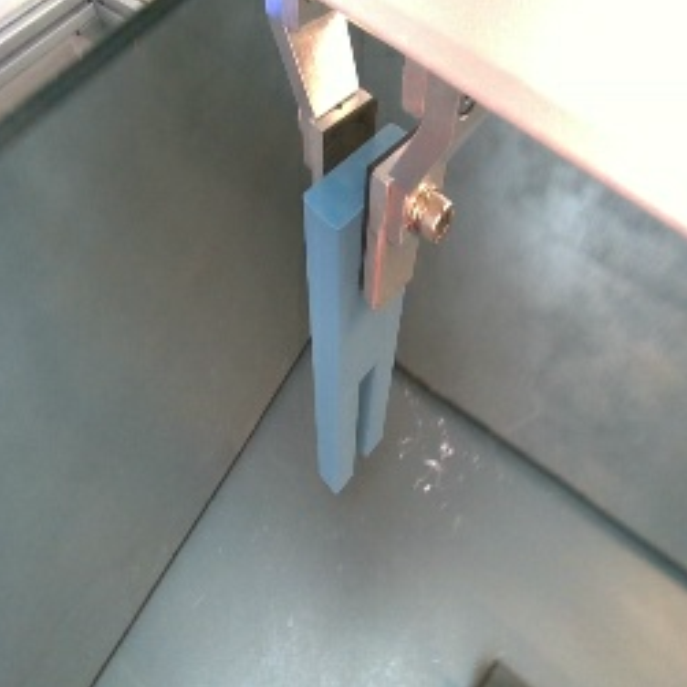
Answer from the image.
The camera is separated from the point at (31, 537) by 9.7 inches.
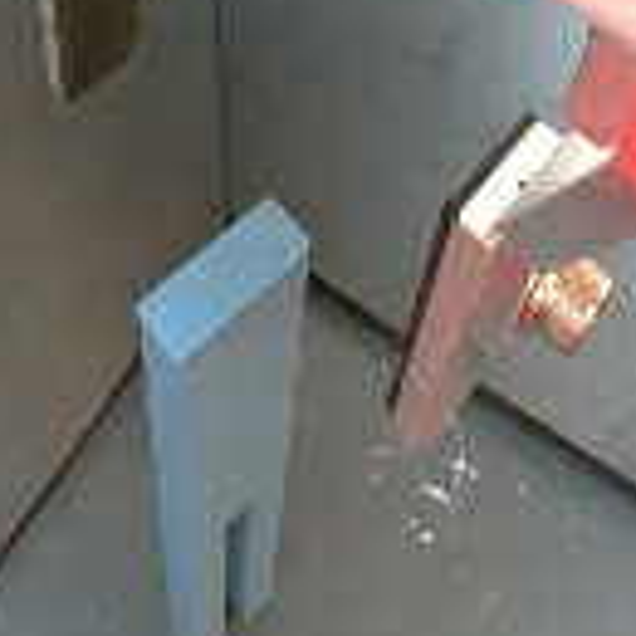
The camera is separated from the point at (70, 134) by 12.3 inches.
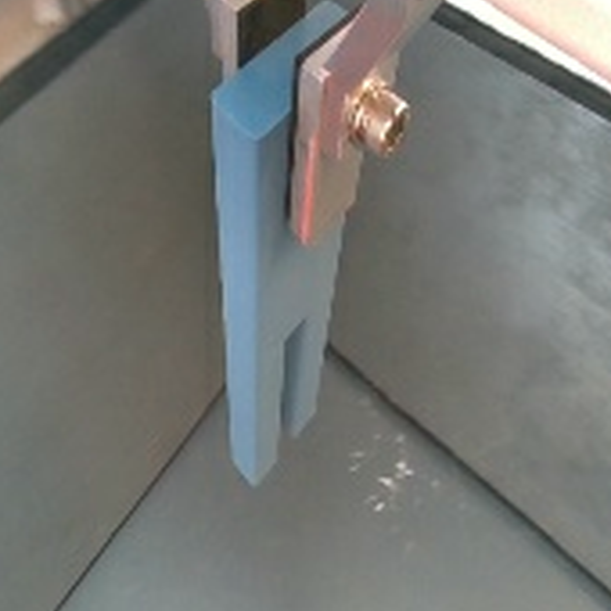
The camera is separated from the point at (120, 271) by 15.1 inches.
